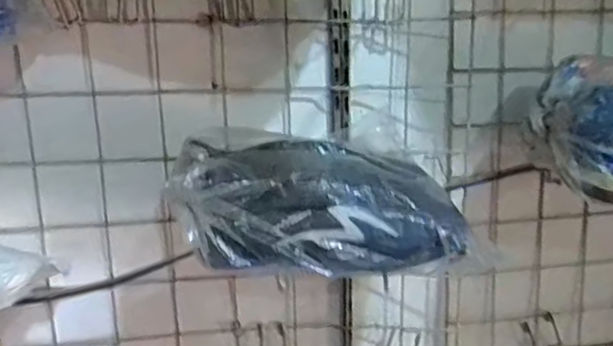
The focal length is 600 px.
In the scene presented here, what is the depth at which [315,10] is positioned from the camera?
20.88 inches

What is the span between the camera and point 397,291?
60.5cm

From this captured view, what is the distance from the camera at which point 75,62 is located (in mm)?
514

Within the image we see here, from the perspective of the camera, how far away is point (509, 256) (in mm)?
617

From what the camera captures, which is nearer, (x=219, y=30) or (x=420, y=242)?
(x=420, y=242)

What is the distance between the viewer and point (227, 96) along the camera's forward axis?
0.538 m

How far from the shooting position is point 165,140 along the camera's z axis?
0.540 meters

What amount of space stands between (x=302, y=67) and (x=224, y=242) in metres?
0.198

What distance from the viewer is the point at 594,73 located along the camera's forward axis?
461 mm

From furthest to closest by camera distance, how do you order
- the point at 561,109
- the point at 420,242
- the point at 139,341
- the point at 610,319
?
1. the point at 610,319
2. the point at 139,341
3. the point at 561,109
4. the point at 420,242

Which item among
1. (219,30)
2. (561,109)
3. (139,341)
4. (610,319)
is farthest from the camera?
(610,319)

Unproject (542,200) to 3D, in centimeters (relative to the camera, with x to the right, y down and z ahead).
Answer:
(23.9, 2.7, 61.3)

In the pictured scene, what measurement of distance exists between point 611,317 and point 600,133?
1.017 feet

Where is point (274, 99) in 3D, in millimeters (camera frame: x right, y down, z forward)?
(-29, -66, 544)

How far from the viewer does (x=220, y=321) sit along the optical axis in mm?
586

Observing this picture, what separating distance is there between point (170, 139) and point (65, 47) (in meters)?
0.116

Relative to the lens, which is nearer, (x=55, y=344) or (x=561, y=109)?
(x=561, y=109)

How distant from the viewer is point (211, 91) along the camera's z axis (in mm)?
537

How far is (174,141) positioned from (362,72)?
18.2 cm

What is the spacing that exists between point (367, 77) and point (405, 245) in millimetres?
202

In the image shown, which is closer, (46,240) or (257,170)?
(257,170)

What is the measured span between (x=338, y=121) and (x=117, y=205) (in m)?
0.215

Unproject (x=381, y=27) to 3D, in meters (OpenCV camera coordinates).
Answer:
(0.068, -0.131, 0.543)
